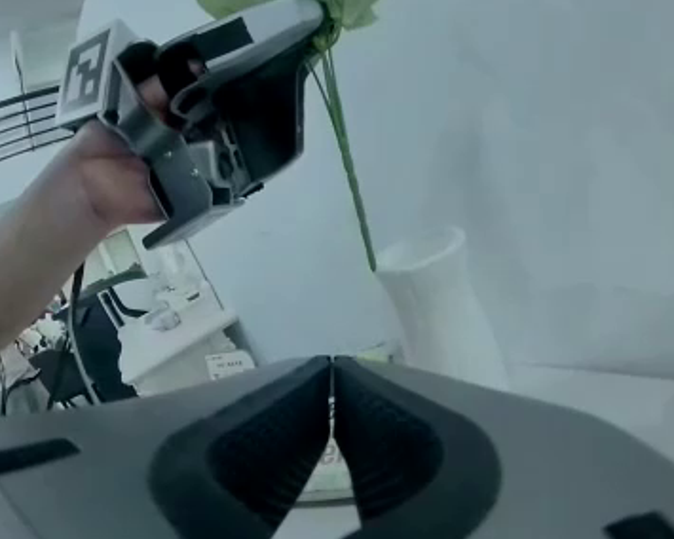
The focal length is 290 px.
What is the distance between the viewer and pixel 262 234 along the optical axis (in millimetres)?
646

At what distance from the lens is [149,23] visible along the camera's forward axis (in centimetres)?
61.1

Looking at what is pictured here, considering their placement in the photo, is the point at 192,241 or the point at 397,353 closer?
the point at 397,353

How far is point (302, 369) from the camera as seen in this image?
103 millimetres

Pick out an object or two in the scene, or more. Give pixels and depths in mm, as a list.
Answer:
- white vase (441, 291): 205 mm

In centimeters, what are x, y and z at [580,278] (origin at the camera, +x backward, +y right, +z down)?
(-25.4, 25.6, 1.9)

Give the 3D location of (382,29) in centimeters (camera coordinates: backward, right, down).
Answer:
(-25.3, 5.5, -27.1)

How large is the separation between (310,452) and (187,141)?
0.173 m

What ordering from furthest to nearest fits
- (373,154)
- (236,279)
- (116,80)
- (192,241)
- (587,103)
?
(192,241) > (236,279) > (373,154) > (587,103) > (116,80)

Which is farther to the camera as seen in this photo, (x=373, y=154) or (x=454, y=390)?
(x=373, y=154)

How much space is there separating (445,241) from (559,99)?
173 millimetres

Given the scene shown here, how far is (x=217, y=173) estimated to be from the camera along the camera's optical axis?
0.515 feet

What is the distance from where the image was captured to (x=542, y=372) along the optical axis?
322mm

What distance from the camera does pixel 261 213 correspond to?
60.9cm

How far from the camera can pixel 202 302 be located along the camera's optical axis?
44.43 inches

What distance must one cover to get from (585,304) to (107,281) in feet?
7.704

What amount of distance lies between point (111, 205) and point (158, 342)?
3.762ft

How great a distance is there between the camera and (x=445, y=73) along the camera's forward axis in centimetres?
24.2
